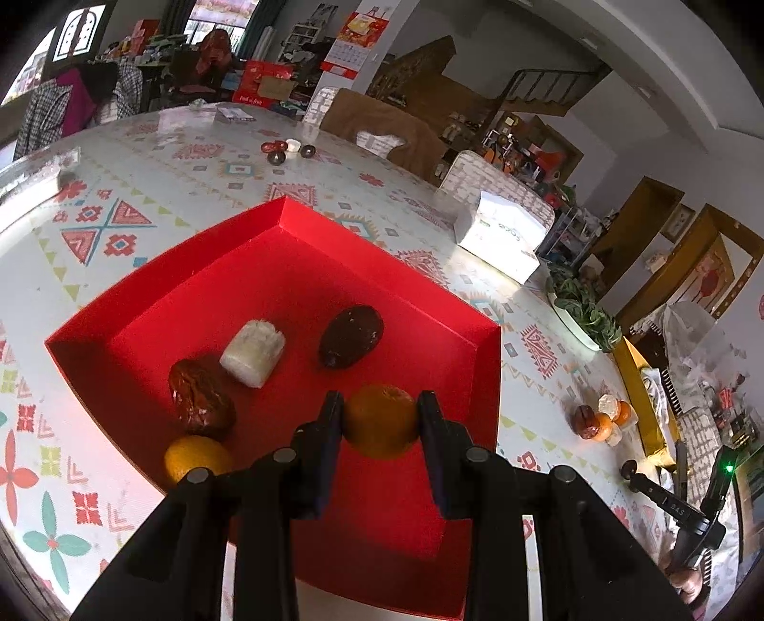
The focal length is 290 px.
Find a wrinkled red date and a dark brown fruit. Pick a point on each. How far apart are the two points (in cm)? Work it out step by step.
Wrinkled red date: pixel (202, 399), depth: about 11.0 cm
Dark brown fruit: pixel (351, 336), depth: about 17.7 cm
Offset in the image plane: about 6.7 cm
Depth offset = 17.7 - 11.0 = 6.7 cm
Straight-line distance = sqrt(offset in the image plane^2 + depth offset^2) = sqrt(6.7^2 + 6.7^2) = 9.5 cm
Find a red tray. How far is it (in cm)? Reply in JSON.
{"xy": [459, 363], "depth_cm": 24.0}
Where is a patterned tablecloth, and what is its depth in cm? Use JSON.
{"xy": [143, 191], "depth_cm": 21.2}
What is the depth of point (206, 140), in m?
0.35
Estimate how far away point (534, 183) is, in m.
2.43
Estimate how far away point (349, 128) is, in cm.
76.9
